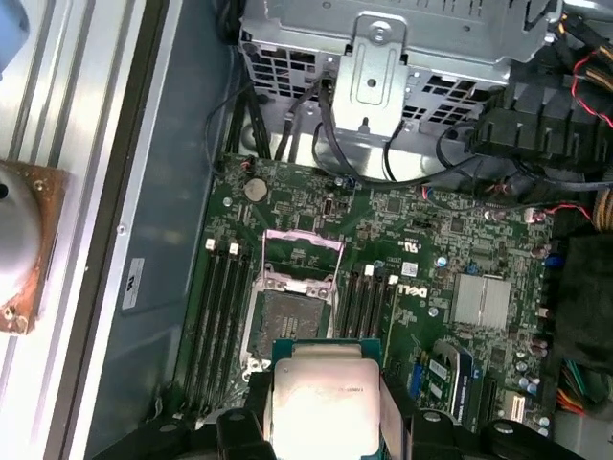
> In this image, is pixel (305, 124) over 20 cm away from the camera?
Yes
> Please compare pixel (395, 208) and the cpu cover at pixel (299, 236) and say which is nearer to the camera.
Looks like the cpu cover at pixel (299, 236).
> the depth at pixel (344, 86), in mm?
It's 262 mm away.
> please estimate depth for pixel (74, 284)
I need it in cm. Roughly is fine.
The camera is 36 cm from pixel (74, 284).
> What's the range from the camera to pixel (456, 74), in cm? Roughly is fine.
I'd say 27 cm.
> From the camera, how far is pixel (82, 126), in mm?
368 mm, roughly.
